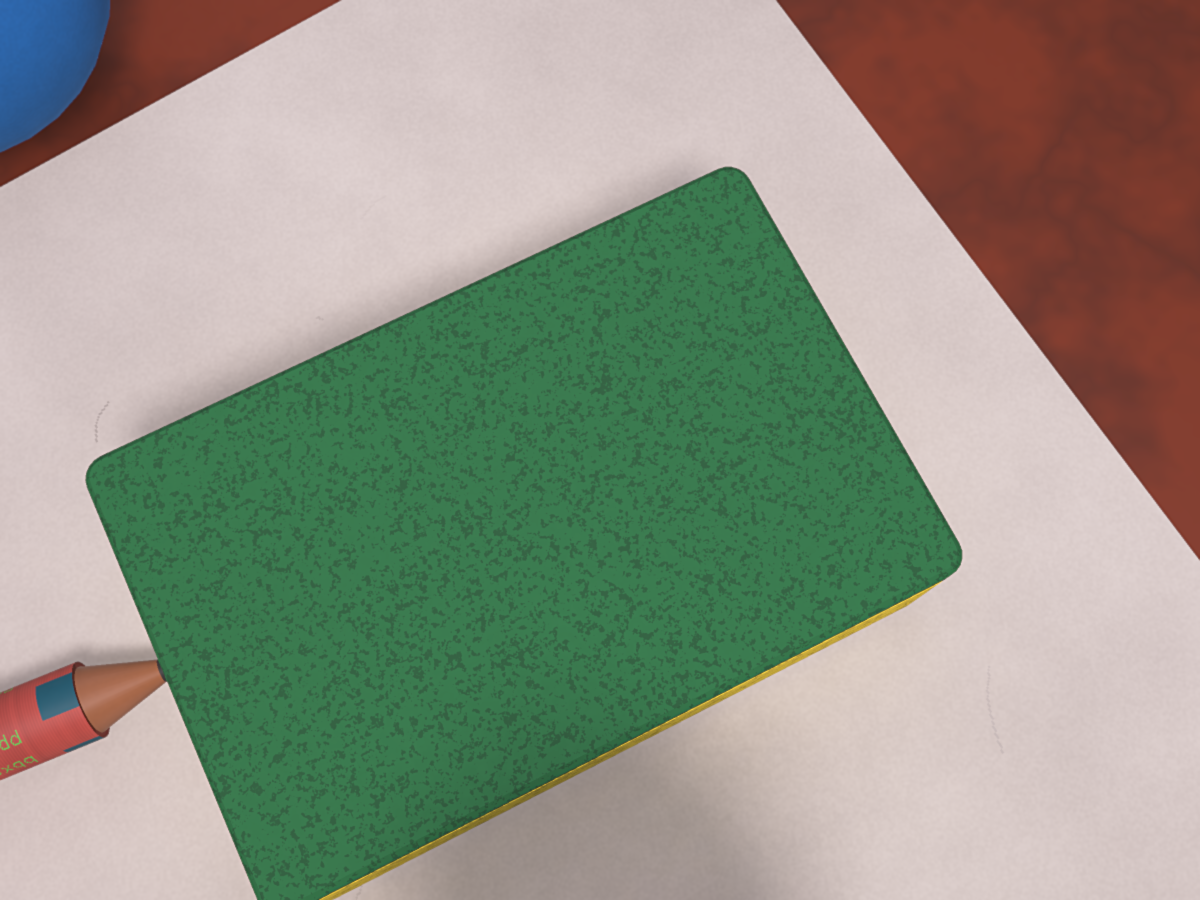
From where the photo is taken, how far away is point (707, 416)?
0.680ft

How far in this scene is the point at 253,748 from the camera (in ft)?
0.641

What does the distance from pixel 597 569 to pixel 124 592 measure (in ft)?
0.289

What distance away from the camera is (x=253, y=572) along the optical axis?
0.202 meters

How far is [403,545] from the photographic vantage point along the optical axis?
0.203m

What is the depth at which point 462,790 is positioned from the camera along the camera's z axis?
7.63 inches

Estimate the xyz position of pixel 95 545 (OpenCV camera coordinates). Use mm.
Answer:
(-87, 16, 237)

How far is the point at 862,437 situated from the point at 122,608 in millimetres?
128

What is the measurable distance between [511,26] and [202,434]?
0.345 feet

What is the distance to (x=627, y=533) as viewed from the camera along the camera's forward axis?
0.203 metres

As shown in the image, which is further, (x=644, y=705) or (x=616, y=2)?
(x=616, y=2)

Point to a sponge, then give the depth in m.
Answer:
(514, 535), 0.203 m

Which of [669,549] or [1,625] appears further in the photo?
[1,625]

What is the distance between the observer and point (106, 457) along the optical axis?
20.7 cm

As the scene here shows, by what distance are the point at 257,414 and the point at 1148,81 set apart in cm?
17.6

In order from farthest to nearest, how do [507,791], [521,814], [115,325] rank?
1. [115,325]
2. [521,814]
3. [507,791]

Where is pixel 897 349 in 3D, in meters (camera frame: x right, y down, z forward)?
(0.053, -0.018, 0.245)

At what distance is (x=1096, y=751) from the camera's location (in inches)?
8.94
